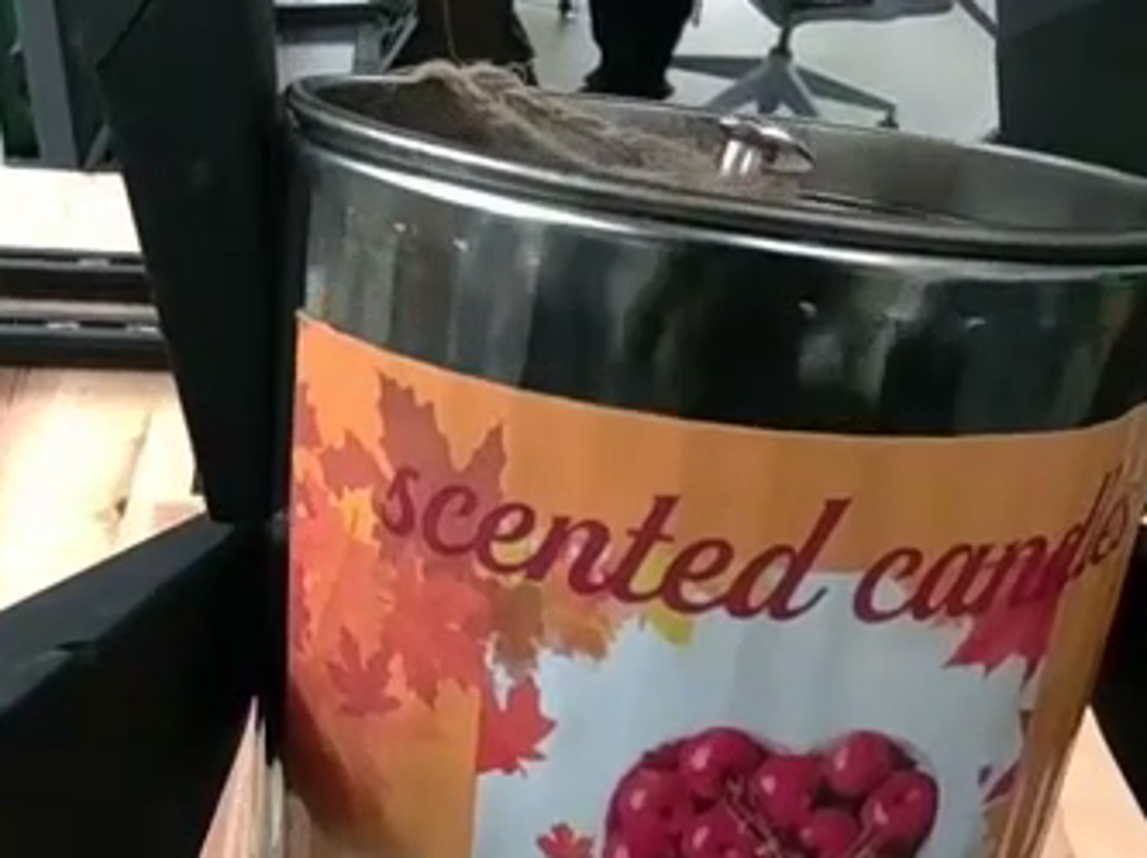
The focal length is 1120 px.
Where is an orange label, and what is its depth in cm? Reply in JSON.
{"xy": [694, 649], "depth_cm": 6.9}
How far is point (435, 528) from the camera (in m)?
0.072
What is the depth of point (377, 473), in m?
0.074
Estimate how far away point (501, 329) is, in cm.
6.7
